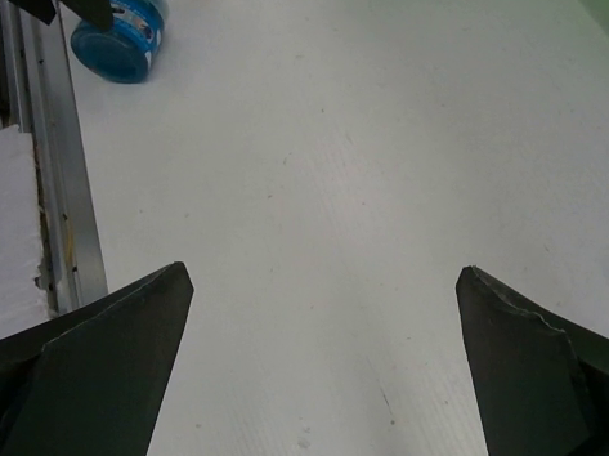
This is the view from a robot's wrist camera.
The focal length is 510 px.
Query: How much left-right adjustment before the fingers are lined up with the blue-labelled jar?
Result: Looks like 18.4 cm left.
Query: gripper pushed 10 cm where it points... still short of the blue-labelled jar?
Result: Yes.
